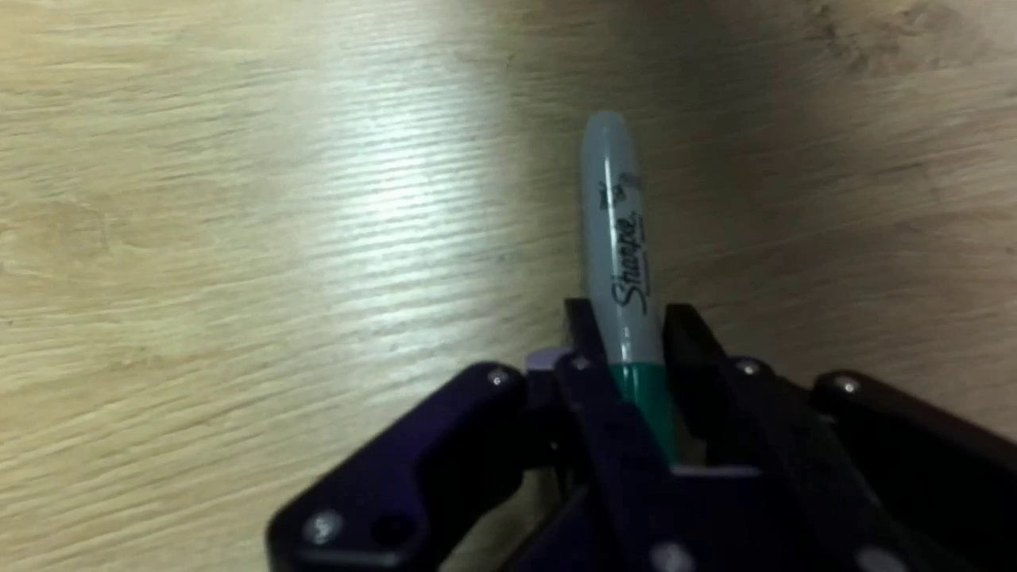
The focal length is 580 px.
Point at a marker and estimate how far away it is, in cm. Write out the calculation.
Position in the image: (620, 287)
Edges: (587, 293), (652, 284)
Size in the image = sqrt((652 - 587)^2 + (293 - 284)^2) = 66 px
True size ≈ 1.9 cm
Distance = focal length * true size / size in the image = 580 * 1.9 / 66 = 16.7 cm
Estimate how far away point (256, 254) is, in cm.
18.5
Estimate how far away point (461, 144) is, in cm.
20.3
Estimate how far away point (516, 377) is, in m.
0.120
